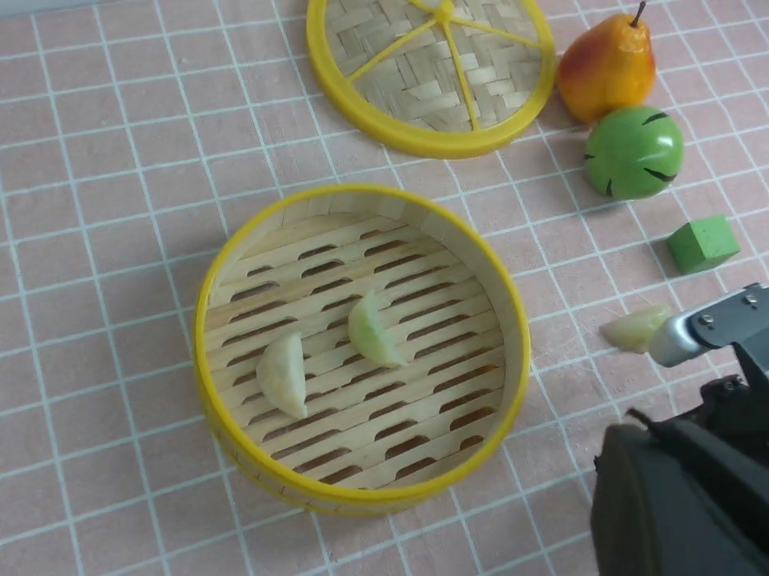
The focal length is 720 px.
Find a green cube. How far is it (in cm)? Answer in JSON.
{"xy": [703, 243], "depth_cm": 58.9}
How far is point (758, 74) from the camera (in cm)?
74.5
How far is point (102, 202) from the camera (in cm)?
53.7
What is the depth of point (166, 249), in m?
0.534
